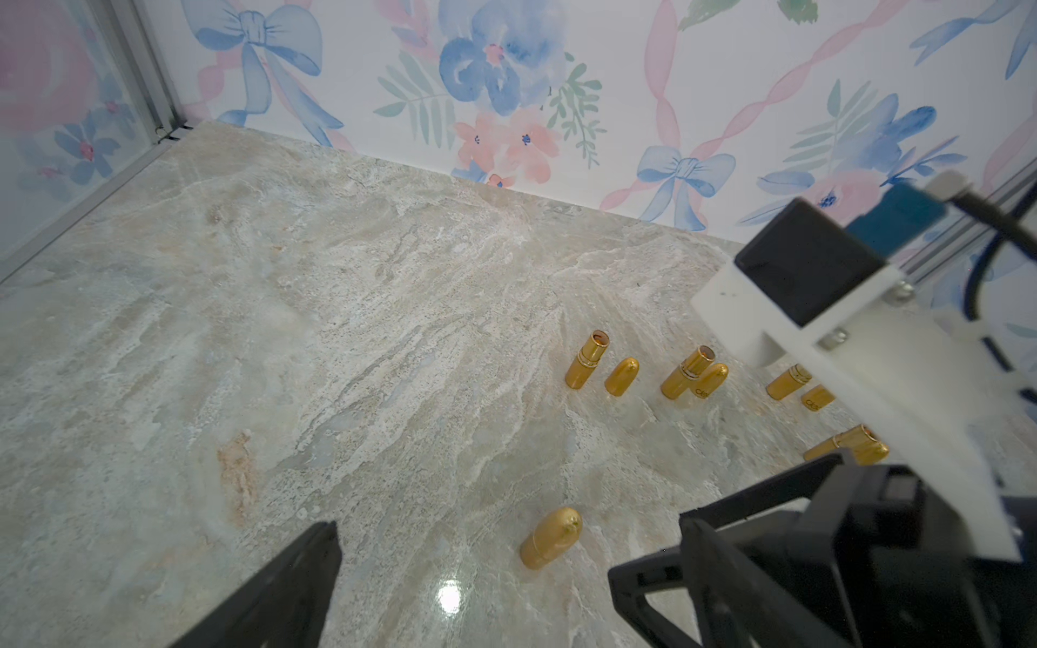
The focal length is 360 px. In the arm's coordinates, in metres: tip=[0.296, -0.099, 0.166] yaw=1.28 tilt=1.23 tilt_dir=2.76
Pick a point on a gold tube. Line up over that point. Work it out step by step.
Gold tube: at (585, 363)
Where the gripper would land: (444, 619)
Offset right in the image ≈ 0.096 m
Offset up in the image ≈ 0.162 m
Image right, in the arm's axes = (cos(yaw), sin(yaw)) = (cos(1.28), sin(1.28)) = (0.287, 0.958)
Image up, in the arm's axes = (-sin(yaw), cos(yaw)) = (-0.958, 0.287)
Move = offset right × image right + offset up × image up = 0.096 × (0.287, 0.958) + 0.162 × (-0.958, 0.287) = (-0.128, 0.138) m
New position = tip + move = (0.296, -0.099) + (-0.128, 0.138) = (0.168, 0.039) m
Length of the move = √((-0.128)² + 0.138²) = 0.188 m
Lined up to begin with (within 0.02 m)? 0.188 ≥ 0.02, so no
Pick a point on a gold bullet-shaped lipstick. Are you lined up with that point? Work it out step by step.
Gold bullet-shaped lipstick: at (624, 372)
Where the gripper would land: (444, 619)
Offset right in the image ≈ 0.135 m
Offset up in the image ≈ 0.165 m
Image right, in the arm's axes = (cos(yaw), sin(yaw)) = (cos(1.28), sin(1.28)) = (0.287, 0.958)
Image up, in the arm's axes = (-sin(yaw), cos(yaw)) = (-0.958, 0.287)
Move = offset right × image right + offset up × image up = 0.135 × (0.287, 0.958) + 0.165 × (-0.958, 0.287) = (-0.119, 0.177) m
New position = tip + move = (0.296, -0.099) + (-0.119, 0.177) = (0.177, 0.078) m
Length of the move = √((-0.119)² + 0.177²) = 0.213 m
Lined up (within 0.02 m)? 0.213 ≥ 0.02, so no
